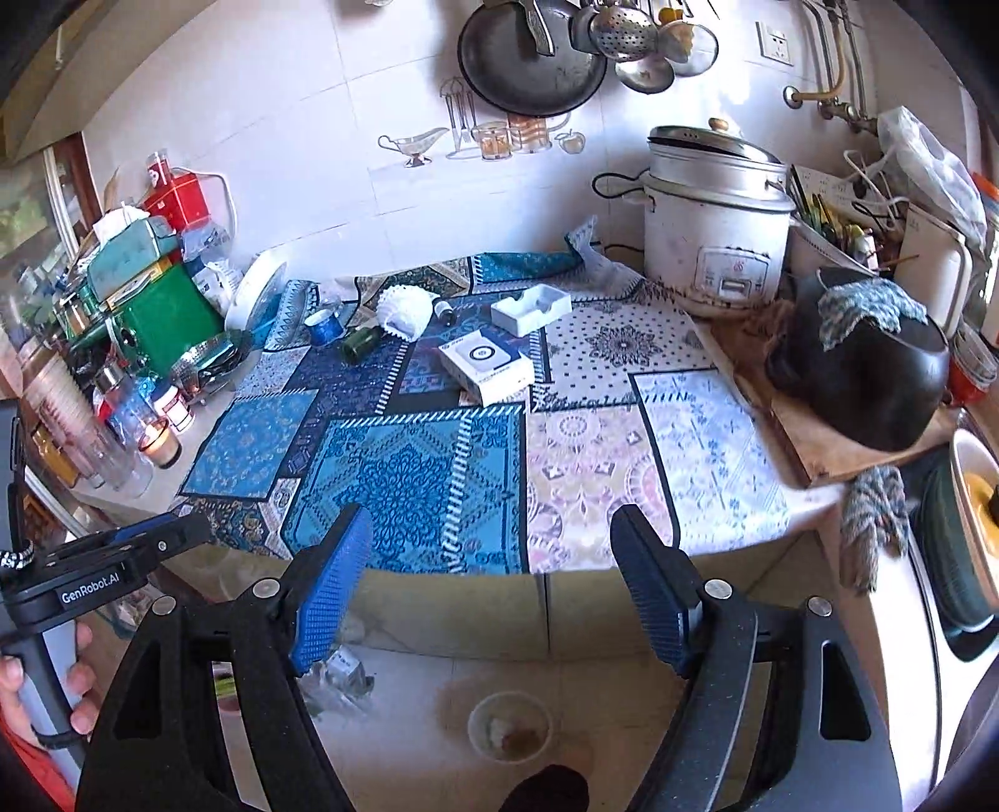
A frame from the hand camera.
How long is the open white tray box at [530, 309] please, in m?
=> ~0.125 metres
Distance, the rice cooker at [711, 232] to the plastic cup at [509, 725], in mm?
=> ~983 millimetres
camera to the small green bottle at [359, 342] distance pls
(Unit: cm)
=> ~55.4 centimetres
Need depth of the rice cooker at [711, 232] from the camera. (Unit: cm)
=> ~40.2 centimetres
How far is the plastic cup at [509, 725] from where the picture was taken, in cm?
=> ~63.5 centimetres
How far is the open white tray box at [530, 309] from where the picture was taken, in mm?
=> ~574 millimetres
